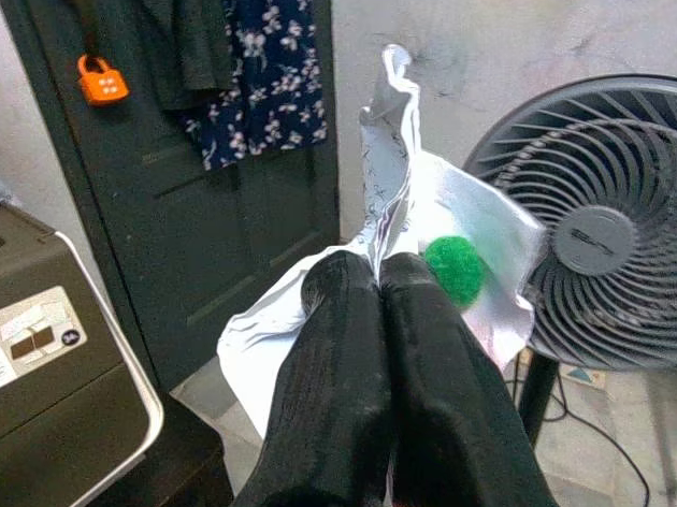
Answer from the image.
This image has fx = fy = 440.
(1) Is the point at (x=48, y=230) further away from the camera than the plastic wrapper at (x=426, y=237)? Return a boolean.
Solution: true
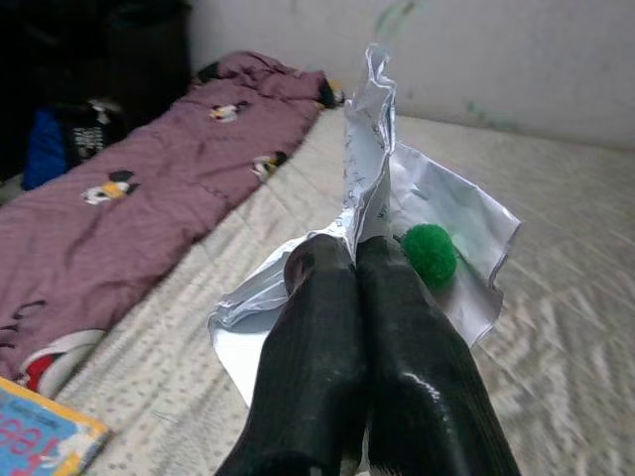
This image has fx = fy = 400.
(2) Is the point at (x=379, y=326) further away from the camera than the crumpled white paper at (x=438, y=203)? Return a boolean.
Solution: false
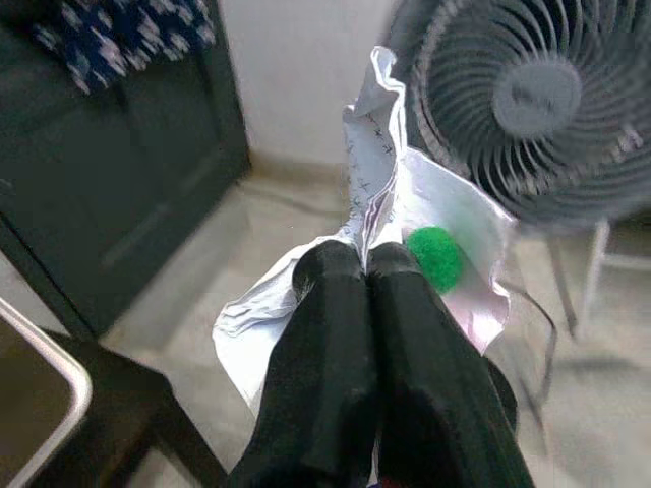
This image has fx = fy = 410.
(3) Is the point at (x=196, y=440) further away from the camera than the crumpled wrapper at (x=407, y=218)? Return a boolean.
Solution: true
